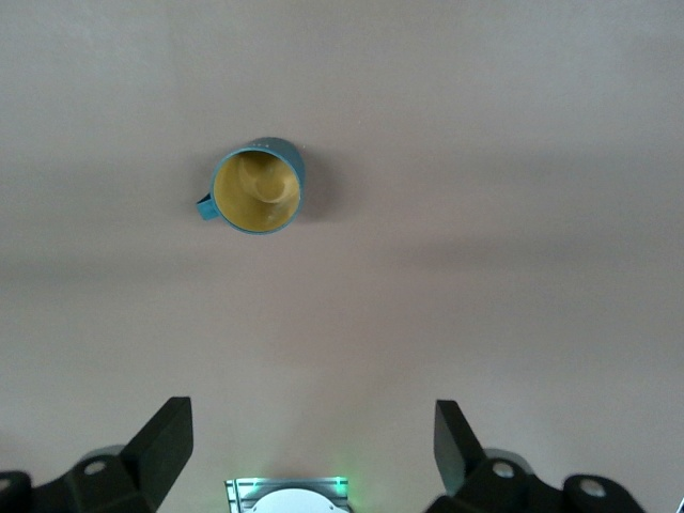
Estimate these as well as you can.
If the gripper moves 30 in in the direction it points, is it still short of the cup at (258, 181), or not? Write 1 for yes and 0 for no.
0
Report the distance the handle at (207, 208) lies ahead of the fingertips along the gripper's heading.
About 244 mm.
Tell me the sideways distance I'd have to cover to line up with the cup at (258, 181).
Left 84 mm.
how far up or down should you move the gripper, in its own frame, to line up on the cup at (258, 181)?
Up 111 mm.
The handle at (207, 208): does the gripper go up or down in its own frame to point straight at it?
Up.
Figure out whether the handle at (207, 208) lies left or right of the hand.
Left.
